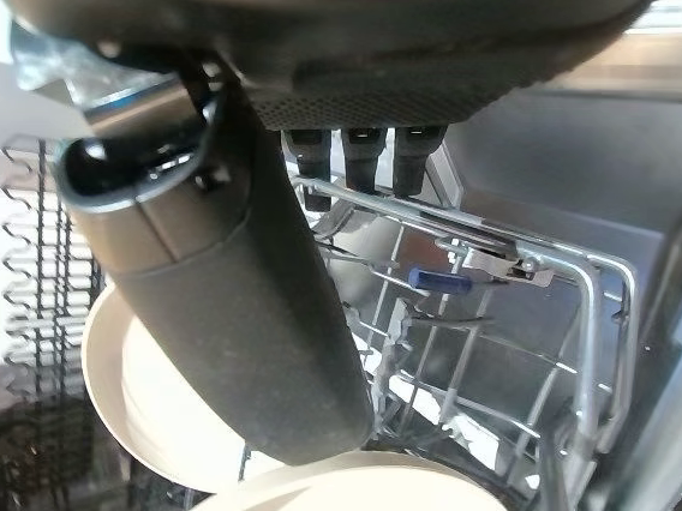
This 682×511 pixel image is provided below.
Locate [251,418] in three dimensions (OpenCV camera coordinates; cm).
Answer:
(-1.8, 3.3, 7.2)

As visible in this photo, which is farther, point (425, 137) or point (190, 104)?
point (425, 137)

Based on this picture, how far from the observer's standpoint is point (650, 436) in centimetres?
22.5

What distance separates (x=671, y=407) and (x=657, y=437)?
22 millimetres

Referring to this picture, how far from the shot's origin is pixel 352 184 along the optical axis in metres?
0.161

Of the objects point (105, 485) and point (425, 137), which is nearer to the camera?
point (425, 137)

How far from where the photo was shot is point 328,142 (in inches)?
5.16

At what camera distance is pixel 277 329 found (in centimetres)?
6.1

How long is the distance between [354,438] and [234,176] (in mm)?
68

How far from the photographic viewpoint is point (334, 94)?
0.063 metres

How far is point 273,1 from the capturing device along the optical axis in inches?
1.70

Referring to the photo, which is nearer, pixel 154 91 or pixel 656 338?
pixel 154 91

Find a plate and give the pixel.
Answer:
[178, 407]

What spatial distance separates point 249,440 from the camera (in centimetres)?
7.5

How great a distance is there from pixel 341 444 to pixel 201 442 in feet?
0.885

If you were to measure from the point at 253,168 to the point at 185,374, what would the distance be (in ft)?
0.129

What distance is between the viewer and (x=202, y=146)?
48mm

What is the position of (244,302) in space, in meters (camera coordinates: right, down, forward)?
(-0.015, 0.008, 0.057)
